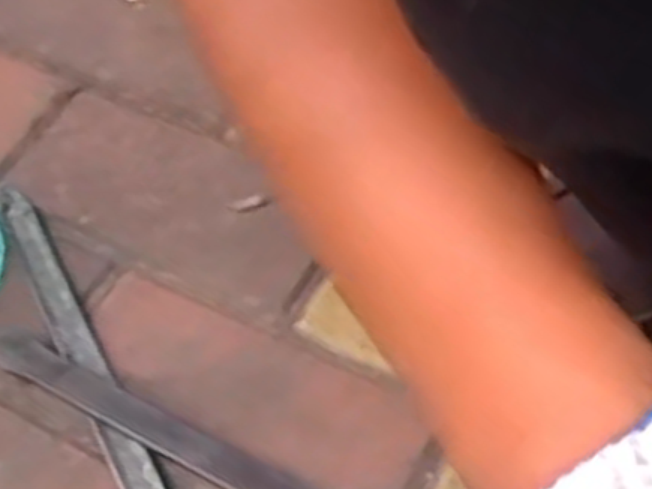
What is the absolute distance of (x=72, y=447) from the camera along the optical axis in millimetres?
541

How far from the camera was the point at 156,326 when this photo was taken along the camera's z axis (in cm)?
57.9

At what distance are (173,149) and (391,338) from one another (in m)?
0.392

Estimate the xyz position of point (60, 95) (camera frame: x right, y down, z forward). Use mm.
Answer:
(-165, -93, 683)

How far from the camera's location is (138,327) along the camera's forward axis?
57.8cm

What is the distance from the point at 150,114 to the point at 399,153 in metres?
0.403

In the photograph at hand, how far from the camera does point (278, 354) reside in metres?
0.571

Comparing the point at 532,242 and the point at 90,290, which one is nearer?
the point at 532,242

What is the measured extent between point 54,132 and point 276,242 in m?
0.164

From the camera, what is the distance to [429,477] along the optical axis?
526 millimetres

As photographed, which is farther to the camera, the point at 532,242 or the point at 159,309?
the point at 159,309

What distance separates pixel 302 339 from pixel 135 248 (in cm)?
11.1

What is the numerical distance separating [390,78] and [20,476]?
33.5 cm

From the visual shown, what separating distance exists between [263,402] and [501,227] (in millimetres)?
302

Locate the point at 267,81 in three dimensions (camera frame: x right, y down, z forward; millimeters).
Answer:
(-16, -43, 297)

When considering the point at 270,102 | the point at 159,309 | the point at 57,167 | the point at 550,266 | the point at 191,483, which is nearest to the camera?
the point at 550,266

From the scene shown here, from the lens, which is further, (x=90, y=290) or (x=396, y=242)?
(x=90, y=290)

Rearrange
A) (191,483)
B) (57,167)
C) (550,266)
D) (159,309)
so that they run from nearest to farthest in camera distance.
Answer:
1. (550,266)
2. (191,483)
3. (159,309)
4. (57,167)

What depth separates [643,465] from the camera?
23.2 cm

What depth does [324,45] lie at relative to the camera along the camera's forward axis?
0.970 feet

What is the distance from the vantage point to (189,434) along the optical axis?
54.3cm

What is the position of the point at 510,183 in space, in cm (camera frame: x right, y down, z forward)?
(4.5, -1.5, 28.0)

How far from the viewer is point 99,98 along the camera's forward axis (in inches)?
26.67
